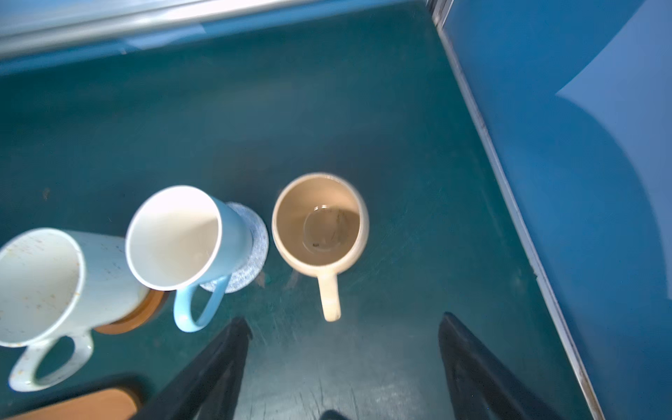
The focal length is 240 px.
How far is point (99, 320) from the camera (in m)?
0.231
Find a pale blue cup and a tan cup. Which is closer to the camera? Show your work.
Pale blue cup: pixel (180, 215), depth ≈ 24.4 cm
Tan cup: pixel (320, 216), depth ≈ 30.5 cm
Compare the depths: 24.4 < 30.5
Closer to the camera: pale blue cup
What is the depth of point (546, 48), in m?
0.254
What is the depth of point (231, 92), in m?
0.373
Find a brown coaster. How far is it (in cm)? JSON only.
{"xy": [150, 305], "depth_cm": 28.4}
